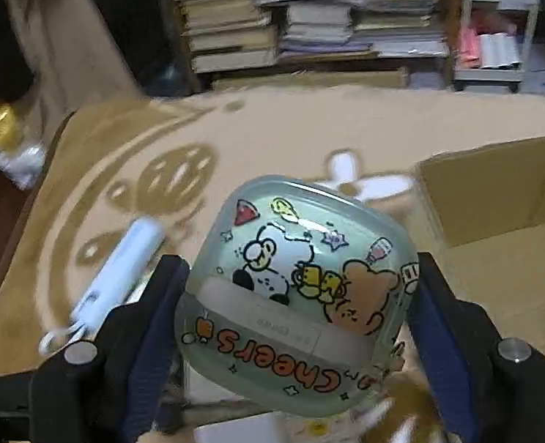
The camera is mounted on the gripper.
- Who's closer to the camera, the spot at (480, 282) or the spot at (365, 142)?
- the spot at (480, 282)
- Depth to the spot at (48, 292), please. No need to be exact. Say it as you would aloud.
- three hundred eighty-four millimetres
- Which has the larger depth value, the spot at (159, 365) or the spot at (395, 416)?
- the spot at (395, 416)
- What is the depth value of the spot at (35, 225)? No need to be exact. Say it as you would aloud.
- four hundred forty-six millimetres
- How much distance separates the camera from the spot at (369, 225)? No need to be exact. Say it as you would aloud.
- one hundred four millimetres
- need distance the spot at (365, 142) to the spot at (395, 416)
No need to be exact. Say it as you would aloud.
- two hundred sixty-two millimetres
